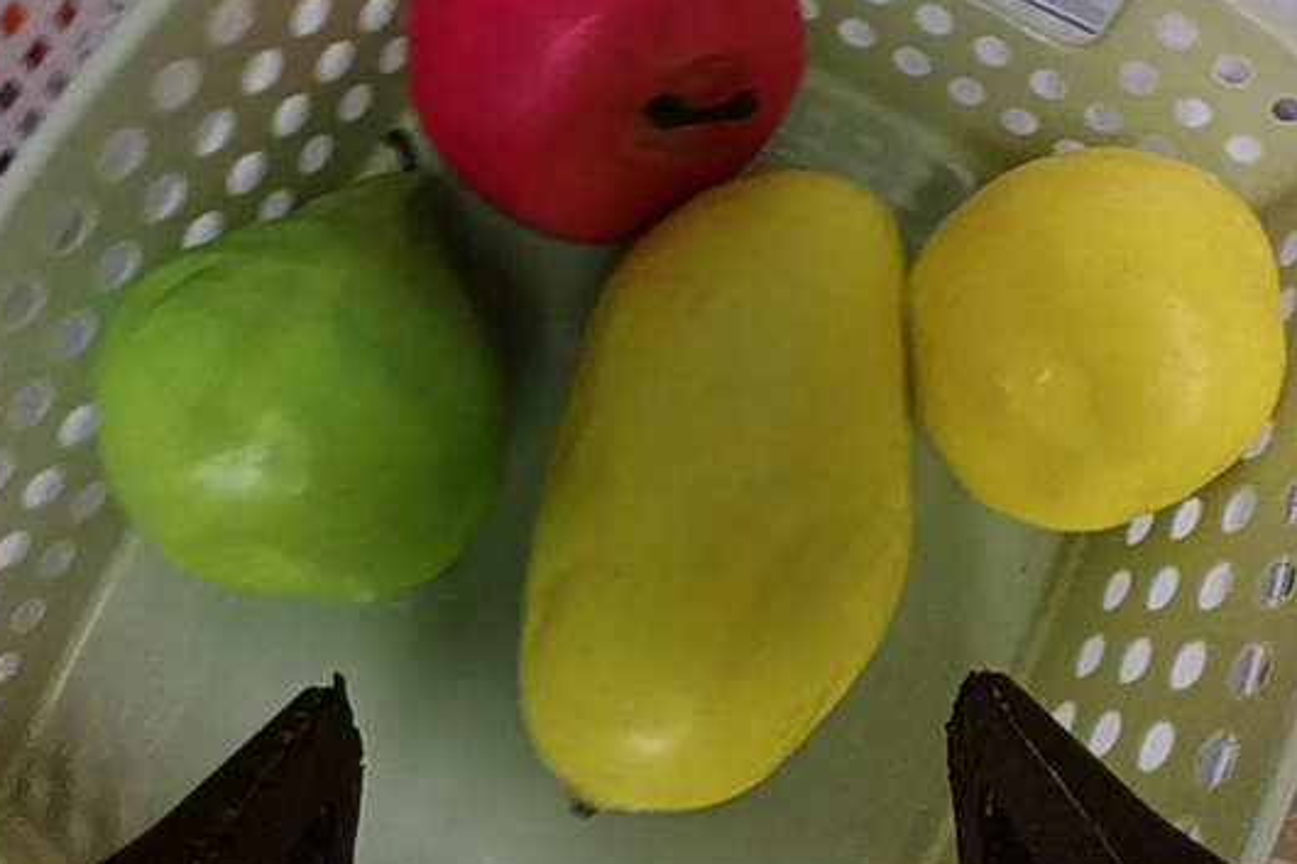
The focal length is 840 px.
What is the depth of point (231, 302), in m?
0.120
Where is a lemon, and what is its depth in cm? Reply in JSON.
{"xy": [1095, 336], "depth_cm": 12.6}
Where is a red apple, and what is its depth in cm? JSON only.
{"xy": [603, 42], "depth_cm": 12.8}
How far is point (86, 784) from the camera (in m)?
0.142
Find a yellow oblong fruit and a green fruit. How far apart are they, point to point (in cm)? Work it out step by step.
Yellow oblong fruit: pixel (723, 483), depth ≈ 11.7 cm
Green fruit: pixel (294, 395), depth ≈ 11.8 cm
Gap across the image ≈ 6.5 cm
Depth gap = 11.8 − 11.7 = 0.1 cm
Distance = √(gap across the image² + depth gap²) = √(6.5² + 0.1²) = 6.5 cm
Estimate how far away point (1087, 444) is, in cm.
12.8
